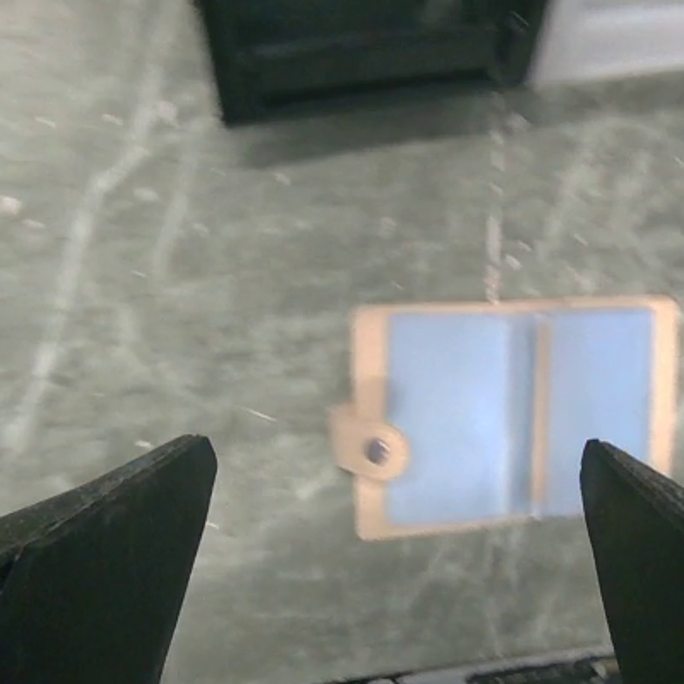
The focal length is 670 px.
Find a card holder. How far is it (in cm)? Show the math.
Pixel: (467, 421)
Edges: (500, 305), (509, 522)
Apparent size = √((509 - 500)² + (522 - 305)²) = 217 px
Real size ≈ 10.3 cm
Depth = focal length × real size / apparent size = 670 × 10.3 / 217 = 31.8 cm
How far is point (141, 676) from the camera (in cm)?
11.4
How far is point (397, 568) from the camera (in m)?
0.309
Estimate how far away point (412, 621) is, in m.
0.316
